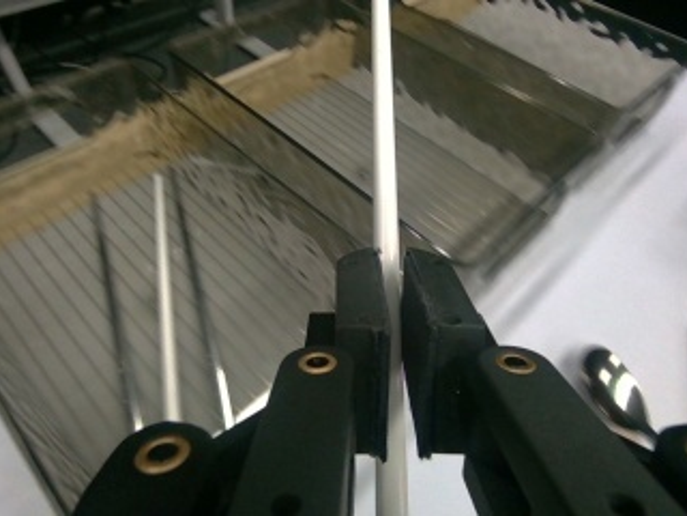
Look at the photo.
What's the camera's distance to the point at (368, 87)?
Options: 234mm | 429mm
429mm
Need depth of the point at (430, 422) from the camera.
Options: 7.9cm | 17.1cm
7.9cm
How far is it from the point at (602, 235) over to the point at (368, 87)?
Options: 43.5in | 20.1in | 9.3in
9.3in
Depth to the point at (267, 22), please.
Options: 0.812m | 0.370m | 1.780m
0.370m
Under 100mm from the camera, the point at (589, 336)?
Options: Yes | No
No
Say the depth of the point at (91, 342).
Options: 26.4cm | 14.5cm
26.4cm
